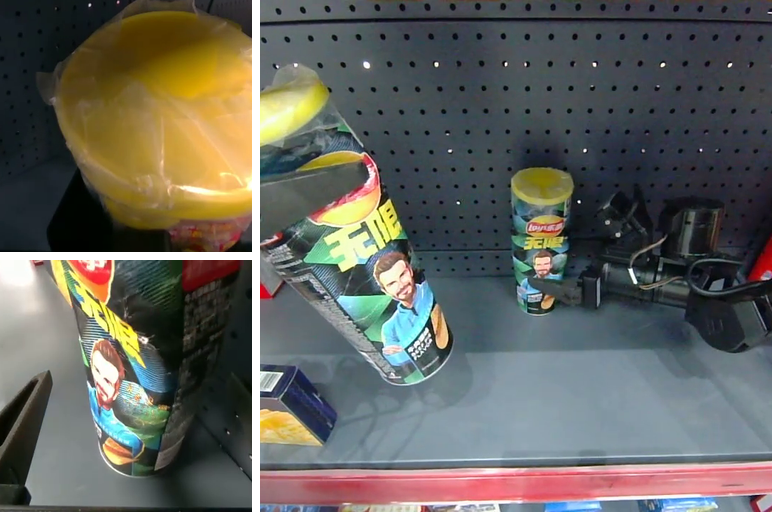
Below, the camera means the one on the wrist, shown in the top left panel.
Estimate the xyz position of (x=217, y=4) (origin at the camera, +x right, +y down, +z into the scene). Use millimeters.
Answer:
(212, -279, 558)

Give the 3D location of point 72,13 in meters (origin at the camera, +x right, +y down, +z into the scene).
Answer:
(-0.068, -0.145, 0.323)

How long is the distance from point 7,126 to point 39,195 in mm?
126

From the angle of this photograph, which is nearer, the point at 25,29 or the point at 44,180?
the point at 25,29

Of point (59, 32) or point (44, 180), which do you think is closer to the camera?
point (59, 32)

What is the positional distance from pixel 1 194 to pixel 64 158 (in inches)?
4.68

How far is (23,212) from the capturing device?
15.08 inches

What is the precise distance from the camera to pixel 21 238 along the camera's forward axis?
14.01 inches

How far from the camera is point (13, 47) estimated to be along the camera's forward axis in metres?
0.29

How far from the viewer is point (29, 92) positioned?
0.35 metres

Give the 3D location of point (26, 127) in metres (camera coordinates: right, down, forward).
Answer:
(-0.149, 0.001, 0.381)

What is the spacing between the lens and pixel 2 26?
272mm

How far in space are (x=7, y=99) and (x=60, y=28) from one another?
116 mm

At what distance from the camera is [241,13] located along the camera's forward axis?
2.194 feet

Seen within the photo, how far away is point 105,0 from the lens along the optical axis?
0.35 m

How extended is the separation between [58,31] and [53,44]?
1.9 cm

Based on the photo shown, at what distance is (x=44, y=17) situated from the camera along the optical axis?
29.9 cm

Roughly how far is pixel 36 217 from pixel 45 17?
0.927 ft

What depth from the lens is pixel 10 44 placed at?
0.951 feet

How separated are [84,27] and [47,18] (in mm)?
59
